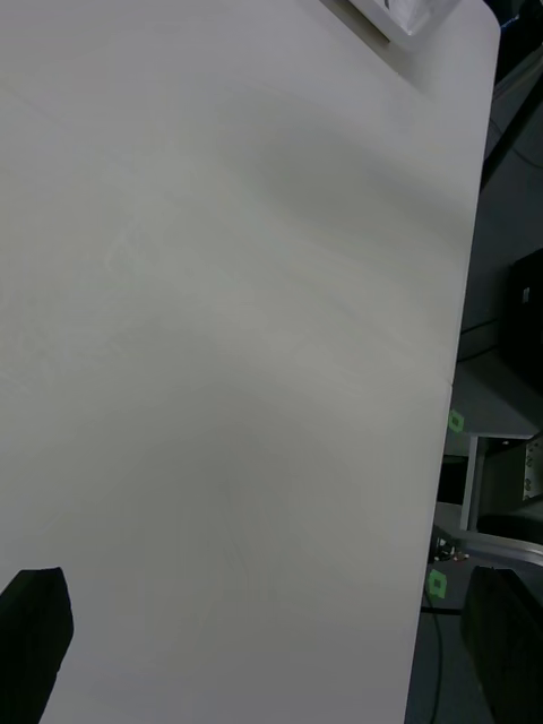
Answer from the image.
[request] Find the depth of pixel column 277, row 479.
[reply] 0.371 m
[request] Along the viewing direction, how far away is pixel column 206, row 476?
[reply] 0.343 m
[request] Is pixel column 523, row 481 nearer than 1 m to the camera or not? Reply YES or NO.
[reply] YES
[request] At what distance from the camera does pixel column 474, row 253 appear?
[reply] 2.015 m
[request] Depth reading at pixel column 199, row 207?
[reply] 0.410 m
